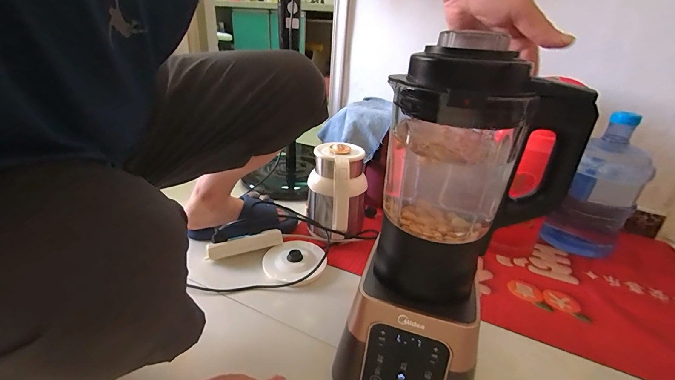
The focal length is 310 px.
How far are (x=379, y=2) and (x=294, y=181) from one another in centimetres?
66.8

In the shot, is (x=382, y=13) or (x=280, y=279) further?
(x=382, y=13)

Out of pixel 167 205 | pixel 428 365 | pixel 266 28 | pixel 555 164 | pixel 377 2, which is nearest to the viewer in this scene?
pixel 167 205

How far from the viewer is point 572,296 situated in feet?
2.23

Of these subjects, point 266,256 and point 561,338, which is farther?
point 266,256

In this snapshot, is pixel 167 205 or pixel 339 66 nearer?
pixel 167 205

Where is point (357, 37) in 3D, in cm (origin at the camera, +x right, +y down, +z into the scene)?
(7.1, -54.9, 111.8)

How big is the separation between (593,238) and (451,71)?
33.59 inches

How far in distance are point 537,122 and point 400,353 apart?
1.035 feet

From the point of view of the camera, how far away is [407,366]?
39.6 centimetres

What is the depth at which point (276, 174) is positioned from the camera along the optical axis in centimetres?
113.9

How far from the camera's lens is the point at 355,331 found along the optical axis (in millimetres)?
414

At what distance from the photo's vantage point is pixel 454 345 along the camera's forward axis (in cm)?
36.8

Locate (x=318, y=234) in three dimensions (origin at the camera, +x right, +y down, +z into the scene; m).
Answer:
(-0.049, 0.114, 0.805)

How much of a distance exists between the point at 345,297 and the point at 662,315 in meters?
0.66

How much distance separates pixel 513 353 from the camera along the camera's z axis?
553 millimetres

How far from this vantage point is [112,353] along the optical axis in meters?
0.20

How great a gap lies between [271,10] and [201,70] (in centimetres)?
237.8

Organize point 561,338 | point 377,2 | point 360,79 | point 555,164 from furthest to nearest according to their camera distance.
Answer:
point 360,79, point 377,2, point 561,338, point 555,164

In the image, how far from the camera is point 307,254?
732mm

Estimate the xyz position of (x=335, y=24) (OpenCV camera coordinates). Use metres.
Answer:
(-0.008, -0.597, 1.122)

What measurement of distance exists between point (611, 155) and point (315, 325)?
0.76 m

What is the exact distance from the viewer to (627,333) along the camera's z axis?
60.3 centimetres
